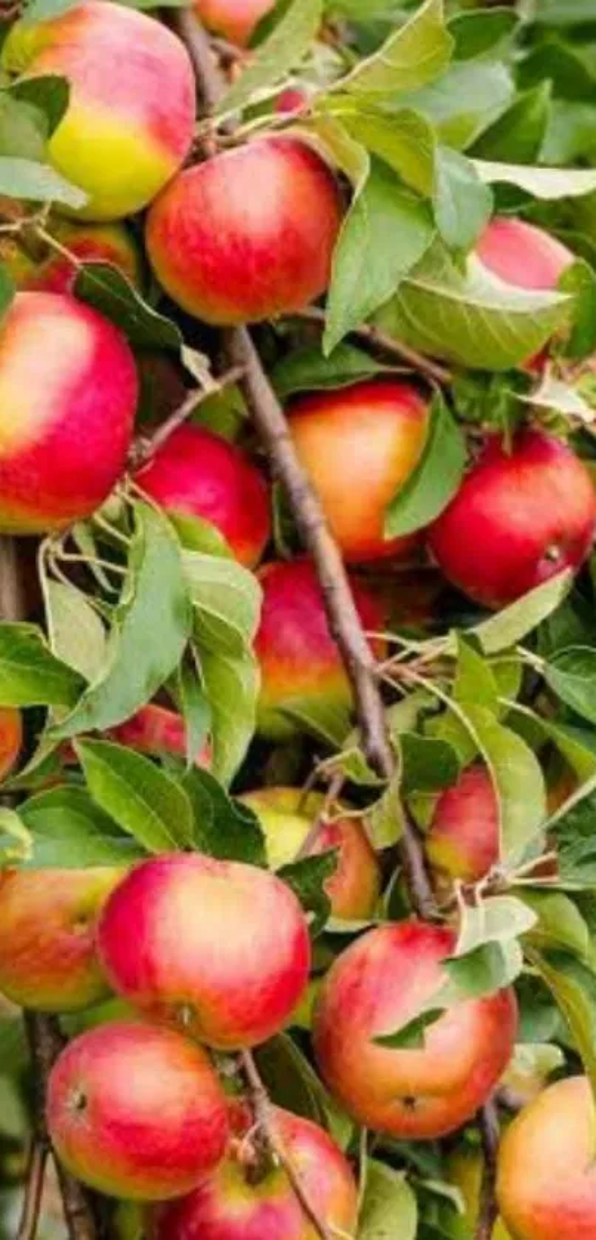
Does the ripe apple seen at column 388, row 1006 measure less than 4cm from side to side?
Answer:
no
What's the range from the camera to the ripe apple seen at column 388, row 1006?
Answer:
approximately 148.3cm
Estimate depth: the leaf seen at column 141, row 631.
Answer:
approximately 144.5cm
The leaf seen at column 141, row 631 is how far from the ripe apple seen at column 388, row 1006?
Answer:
approximately 15.9cm
